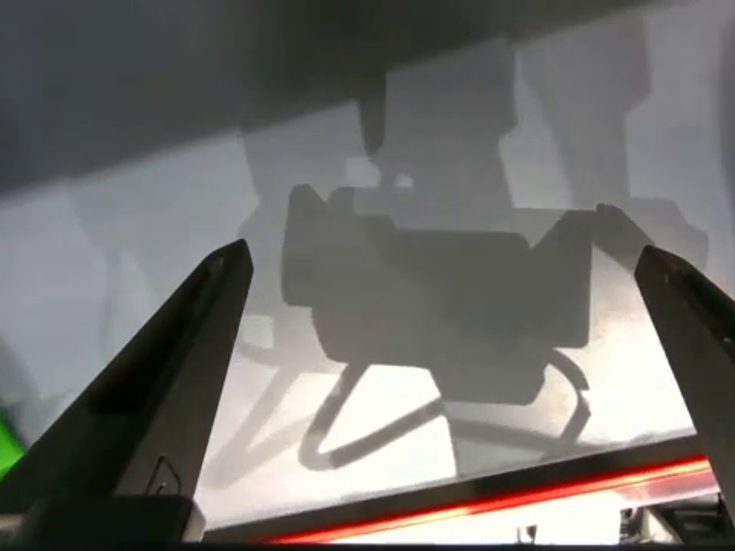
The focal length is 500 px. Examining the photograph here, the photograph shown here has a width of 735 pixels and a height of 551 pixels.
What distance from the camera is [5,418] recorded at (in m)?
0.191

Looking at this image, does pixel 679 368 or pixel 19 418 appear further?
pixel 19 418

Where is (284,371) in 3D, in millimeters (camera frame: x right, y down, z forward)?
(-28, 32, 173)

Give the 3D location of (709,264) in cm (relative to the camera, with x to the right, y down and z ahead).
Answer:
(10.6, -0.4, 14.9)

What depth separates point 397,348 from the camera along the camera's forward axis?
0.545 feet

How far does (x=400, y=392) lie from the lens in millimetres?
166

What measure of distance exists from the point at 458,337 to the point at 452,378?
0.014 metres

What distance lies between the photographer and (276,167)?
0.555 ft

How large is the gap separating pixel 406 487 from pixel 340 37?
0.486 ft

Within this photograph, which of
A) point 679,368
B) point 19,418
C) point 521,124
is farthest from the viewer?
point 19,418

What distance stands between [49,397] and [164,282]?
0.060m

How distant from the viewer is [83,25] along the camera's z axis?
0.176m

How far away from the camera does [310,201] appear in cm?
16.8

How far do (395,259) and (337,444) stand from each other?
66 millimetres

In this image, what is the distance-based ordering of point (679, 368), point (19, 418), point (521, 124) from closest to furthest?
1. point (679, 368)
2. point (521, 124)
3. point (19, 418)

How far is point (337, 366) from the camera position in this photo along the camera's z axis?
17.0cm

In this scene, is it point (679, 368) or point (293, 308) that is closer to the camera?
point (679, 368)

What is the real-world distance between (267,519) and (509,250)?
12.7cm

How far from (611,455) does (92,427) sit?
0.151 metres

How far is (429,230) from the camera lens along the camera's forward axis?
162 millimetres

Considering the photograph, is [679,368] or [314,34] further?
[314,34]

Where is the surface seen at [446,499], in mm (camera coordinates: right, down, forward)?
(27, 76, 168)

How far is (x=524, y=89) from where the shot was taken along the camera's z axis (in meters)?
0.155
